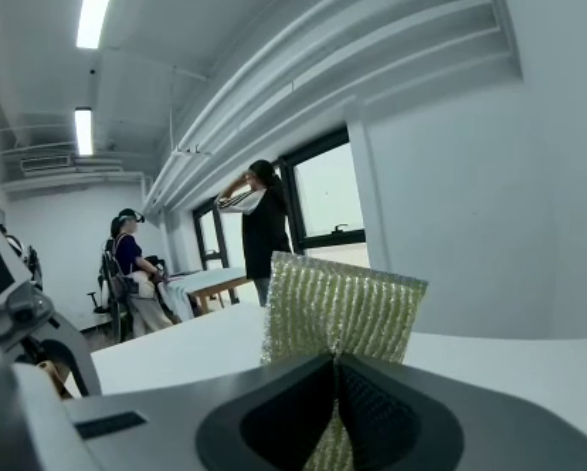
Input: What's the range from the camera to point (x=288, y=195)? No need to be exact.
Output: approx. 206 cm
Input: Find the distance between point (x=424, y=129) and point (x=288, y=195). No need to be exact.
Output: approx. 134 cm
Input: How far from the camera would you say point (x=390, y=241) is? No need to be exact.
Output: approx. 118 cm
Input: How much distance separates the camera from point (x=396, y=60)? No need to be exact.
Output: approx. 99 cm
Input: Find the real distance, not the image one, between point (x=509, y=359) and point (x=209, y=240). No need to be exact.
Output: approx. 399 cm
